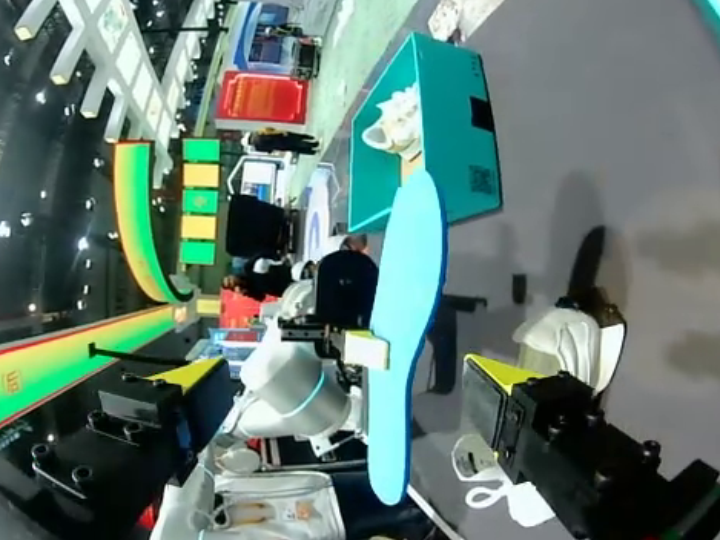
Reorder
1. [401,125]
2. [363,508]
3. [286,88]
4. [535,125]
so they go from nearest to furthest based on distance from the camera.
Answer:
[535,125] < [401,125] < [363,508] < [286,88]

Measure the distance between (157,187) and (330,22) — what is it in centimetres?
577.1

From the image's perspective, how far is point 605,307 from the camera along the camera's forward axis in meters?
0.285

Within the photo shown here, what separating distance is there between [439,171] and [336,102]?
4.914 metres

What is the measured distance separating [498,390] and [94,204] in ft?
26.567

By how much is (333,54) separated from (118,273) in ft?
23.354

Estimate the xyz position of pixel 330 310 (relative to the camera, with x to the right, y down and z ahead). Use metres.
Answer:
(-0.029, 0.041, 0.327)

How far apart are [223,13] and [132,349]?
9.567 metres

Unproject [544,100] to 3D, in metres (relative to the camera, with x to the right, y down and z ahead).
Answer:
(0.260, -0.228, 0.354)

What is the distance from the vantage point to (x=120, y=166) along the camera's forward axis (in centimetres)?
573.8

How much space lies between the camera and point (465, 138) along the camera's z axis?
44.6 centimetres

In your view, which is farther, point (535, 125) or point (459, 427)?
point (459, 427)

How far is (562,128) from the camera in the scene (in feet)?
1.090

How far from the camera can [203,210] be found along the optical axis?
739.9cm

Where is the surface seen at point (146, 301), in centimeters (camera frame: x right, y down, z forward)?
(-572.8, 95.2, 741.6)

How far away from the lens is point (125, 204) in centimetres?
610.4

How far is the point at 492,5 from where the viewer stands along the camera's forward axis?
1085 mm

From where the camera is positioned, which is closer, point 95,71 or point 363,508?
point 363,508

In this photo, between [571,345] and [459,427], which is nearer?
[571,345]

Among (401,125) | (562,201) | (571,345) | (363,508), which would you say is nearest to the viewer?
(571,345)

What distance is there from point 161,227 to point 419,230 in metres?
8.645

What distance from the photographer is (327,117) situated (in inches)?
202.85

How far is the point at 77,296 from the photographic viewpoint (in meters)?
5.085
